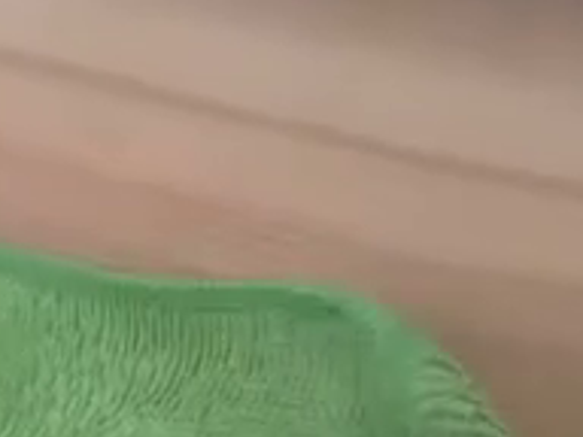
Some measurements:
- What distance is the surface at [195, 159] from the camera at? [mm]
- 174 millimetres
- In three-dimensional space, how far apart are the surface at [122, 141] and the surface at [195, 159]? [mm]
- 15 millimetres
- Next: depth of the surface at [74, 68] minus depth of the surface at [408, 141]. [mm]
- 30 millimetres
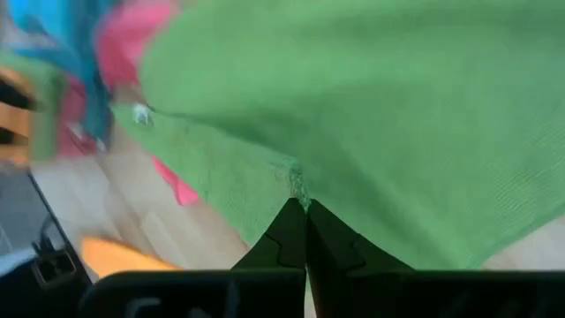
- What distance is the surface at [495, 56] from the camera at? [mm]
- 157 millimetres
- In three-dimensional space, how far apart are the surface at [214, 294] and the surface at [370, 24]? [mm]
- 193 millimetres
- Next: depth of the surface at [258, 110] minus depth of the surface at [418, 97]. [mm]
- 47 millimetres
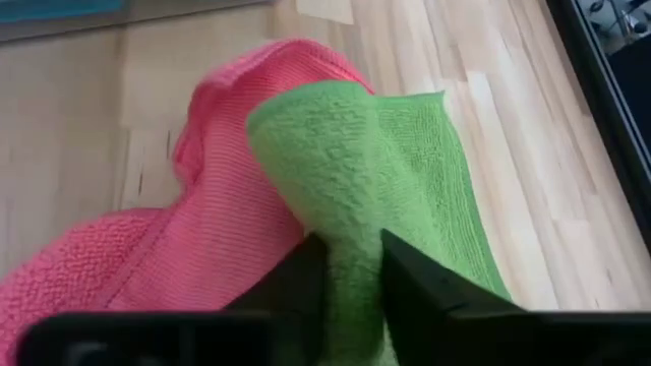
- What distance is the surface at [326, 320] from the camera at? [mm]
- 78 millimetres
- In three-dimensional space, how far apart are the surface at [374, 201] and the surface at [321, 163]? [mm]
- 18 millimetres
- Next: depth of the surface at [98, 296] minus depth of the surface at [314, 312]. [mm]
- 50 millimetres
